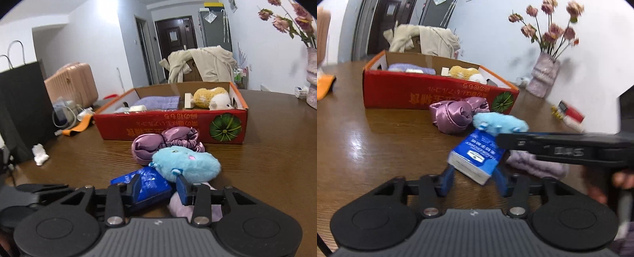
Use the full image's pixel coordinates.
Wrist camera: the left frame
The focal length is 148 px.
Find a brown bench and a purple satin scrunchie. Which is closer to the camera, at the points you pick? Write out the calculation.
Brown bench: at (267, 158), depth ≈ 20.6 cm
Purple satin scrunchie: at (166, 142), depth ≈ 24.2 cm
Compare the depths: 20.6 < 24.2
Answer: brown bench
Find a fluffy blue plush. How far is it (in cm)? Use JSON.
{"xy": [188, 162], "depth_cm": 16.9}
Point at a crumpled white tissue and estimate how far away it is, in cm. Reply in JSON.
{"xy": [40, 154], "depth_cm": 34.9}
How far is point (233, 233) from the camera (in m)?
0.043
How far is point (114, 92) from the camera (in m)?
2.925
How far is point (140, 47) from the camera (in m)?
2.938
